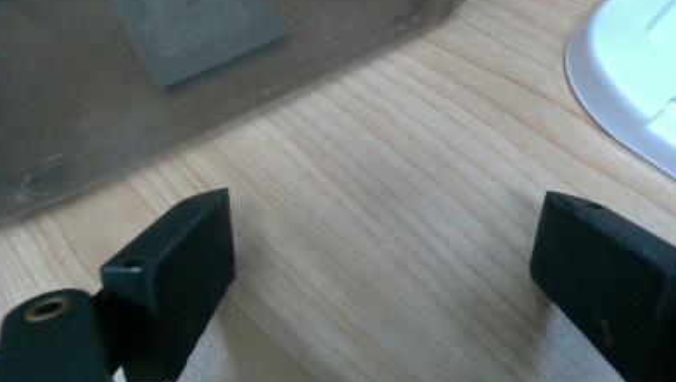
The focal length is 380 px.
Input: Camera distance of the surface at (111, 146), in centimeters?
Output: 12.0cm.
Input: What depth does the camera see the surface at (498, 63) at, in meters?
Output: 0.135m.
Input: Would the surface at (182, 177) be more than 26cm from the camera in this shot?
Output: No.
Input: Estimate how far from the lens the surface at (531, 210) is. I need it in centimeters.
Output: 10.7cm.
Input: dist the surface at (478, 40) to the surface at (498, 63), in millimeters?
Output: 13mm.
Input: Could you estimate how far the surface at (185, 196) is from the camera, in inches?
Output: 4.4in.
